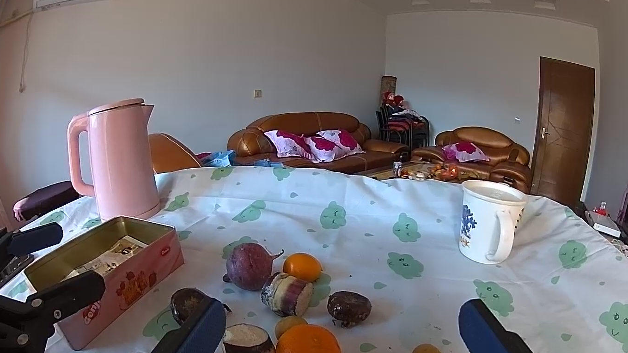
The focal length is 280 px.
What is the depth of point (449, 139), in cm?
363.7
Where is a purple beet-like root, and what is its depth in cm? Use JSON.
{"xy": [249, 261], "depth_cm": 26.9}
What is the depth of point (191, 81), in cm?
220.1
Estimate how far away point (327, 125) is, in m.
3.32
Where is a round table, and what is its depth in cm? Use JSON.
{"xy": [569, 317], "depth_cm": 22.1}
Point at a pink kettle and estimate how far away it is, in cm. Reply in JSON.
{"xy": [118, 164], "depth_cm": 38.8}
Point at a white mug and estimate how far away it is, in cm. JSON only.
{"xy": [487, 221], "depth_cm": 32.8}
